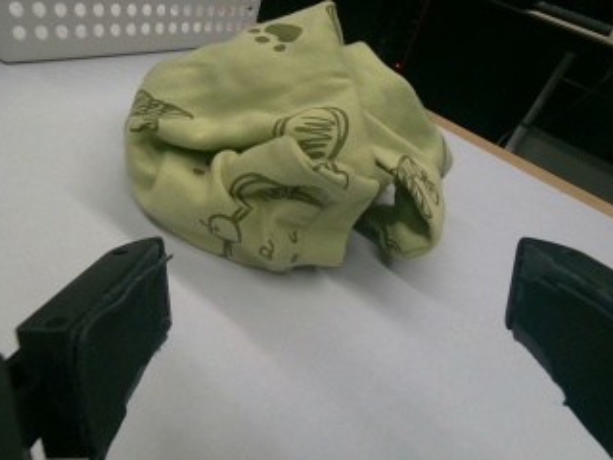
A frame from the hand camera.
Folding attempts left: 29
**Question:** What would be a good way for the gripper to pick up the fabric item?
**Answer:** Pinch a raised fold and lift.

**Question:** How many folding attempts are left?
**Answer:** 29 attempts

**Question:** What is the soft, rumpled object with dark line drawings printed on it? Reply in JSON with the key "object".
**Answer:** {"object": "crumpled piece of fabric or clothing"}

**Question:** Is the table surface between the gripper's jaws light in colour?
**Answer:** Yes, the table surface is white or pale grey.

**Question:** I'd like the distance from the camera to the crumpled green cloth at (282,144). (Unit: inches)
**Answer:** 6.7

**Question:** Camera-to-point at (311,175) range in inches?
**Answer:** 6.5

